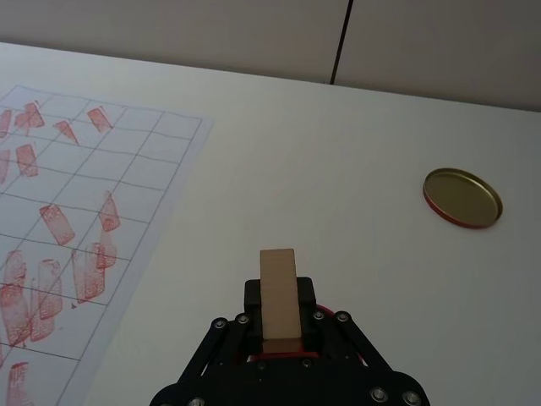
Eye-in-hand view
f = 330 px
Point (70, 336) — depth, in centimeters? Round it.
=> 20 centimeters
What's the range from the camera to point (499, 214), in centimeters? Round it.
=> 28 centimeters
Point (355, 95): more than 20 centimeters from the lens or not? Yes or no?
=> Yes
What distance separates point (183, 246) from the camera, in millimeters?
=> 241 millimeters
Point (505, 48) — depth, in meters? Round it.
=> 0.34 meters
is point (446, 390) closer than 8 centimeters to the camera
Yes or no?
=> No
